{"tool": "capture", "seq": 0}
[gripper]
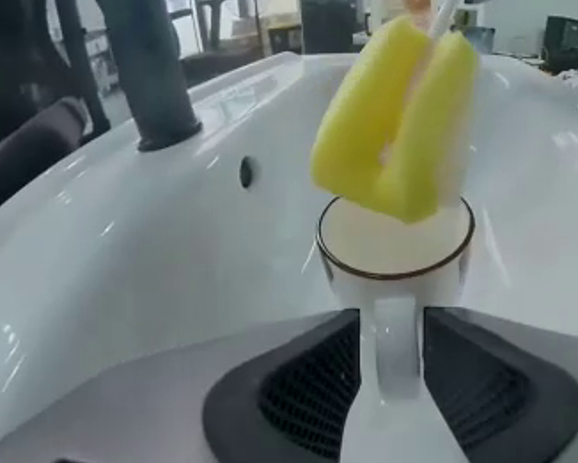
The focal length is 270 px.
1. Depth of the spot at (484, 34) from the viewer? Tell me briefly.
Around 1.73 metres.
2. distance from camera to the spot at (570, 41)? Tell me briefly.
Roughly 1.42 metres from the viewpoint.
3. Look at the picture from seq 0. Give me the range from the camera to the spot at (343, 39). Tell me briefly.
2.28 metres, roughly.
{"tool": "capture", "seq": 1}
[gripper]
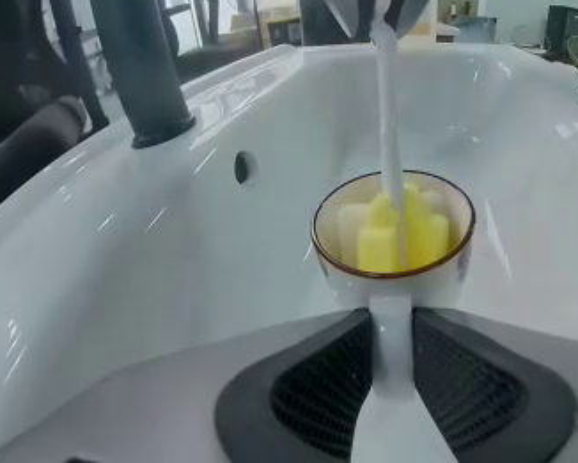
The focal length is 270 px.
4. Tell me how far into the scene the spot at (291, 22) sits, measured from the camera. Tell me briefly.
Looks like 2.67 metres.
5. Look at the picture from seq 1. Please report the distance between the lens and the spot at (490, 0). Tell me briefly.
1.73 metres from the camera.
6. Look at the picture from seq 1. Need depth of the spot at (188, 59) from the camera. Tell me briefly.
It's 1.23 metres away.
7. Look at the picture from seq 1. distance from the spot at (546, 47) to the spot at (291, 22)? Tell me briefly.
About 3.25 metres, straight-line.
